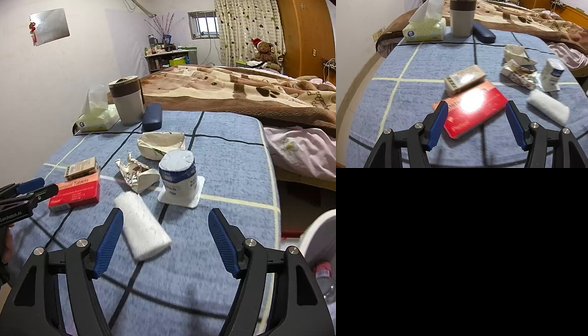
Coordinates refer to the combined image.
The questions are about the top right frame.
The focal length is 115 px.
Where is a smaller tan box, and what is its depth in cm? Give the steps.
Position in the image: (465, 80)
Opposite edges: (459, 70), (468, 88)
Size in the image = √((468 − 459)² + (88 − 70)²) = 20 px
Actual size ≈ 3.6 cm
Depth = focal length × actual size / size in the image = 115 × 3.6 / 20 = 20.7 cm
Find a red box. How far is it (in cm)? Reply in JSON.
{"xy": [473, 110], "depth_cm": 16.4}
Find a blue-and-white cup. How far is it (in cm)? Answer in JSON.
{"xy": [552, 74], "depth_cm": 21.1}
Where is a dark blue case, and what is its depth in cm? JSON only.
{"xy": [484, 32], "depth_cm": 36.9}
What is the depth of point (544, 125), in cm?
16.8
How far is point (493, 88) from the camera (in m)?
0.201
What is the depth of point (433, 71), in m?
0.236
